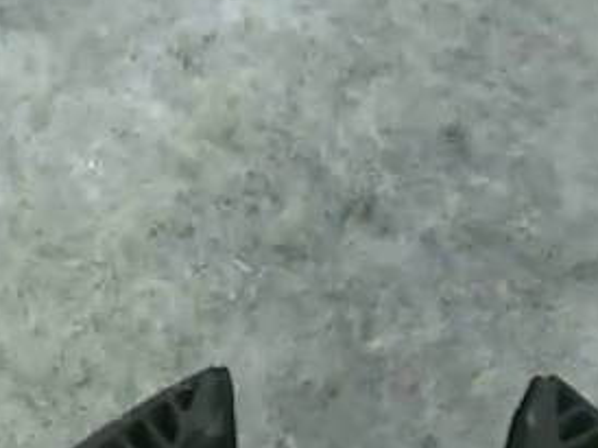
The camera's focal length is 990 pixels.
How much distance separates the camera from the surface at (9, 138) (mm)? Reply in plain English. Maybe 158 millimeters.
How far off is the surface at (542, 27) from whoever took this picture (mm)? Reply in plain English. Somewhere near 167 millimeters.
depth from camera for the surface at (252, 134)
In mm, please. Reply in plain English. Somewhere near 161 millimeters.
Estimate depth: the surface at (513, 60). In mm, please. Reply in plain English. Approximately 166 millimeters.
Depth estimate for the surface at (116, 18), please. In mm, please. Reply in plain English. 161 millimeters from the camera.
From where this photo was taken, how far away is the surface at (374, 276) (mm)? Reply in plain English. 162 millimeters.
